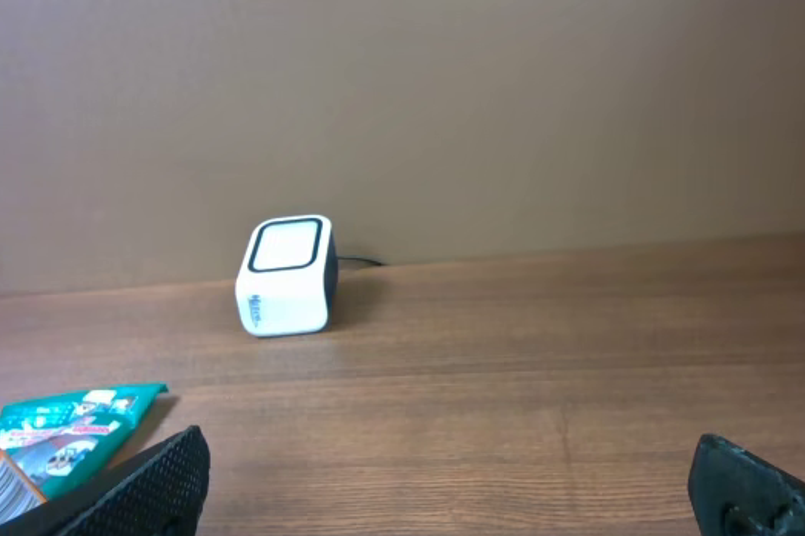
**Question:** how to center the jaws on the barcode @ (5, 498)? left or right, up or down, how much
(Unit: m) No need to be exact. Just the number. Positive means left and up.
**Answer:** [0.19, -0.10]

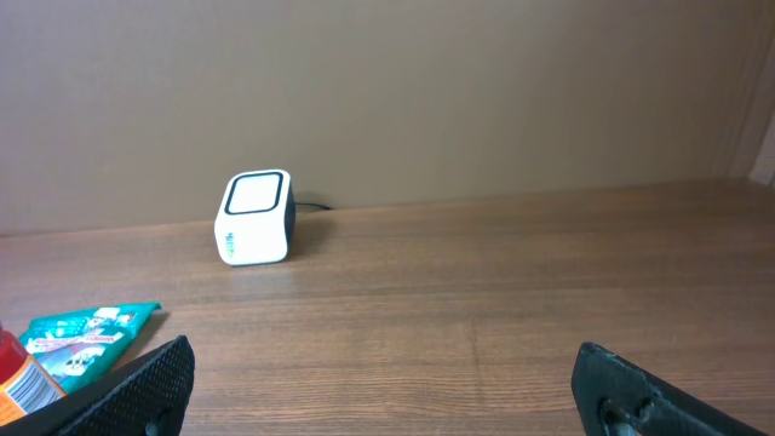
**Question:** how to center the jaws on the barcode @ (33, 393)? left or right, up or down, how much
(Unit: m) No need to be exact. Just the number. Use signs: + is left and up.
**Answer:** [0.19, -0.10]

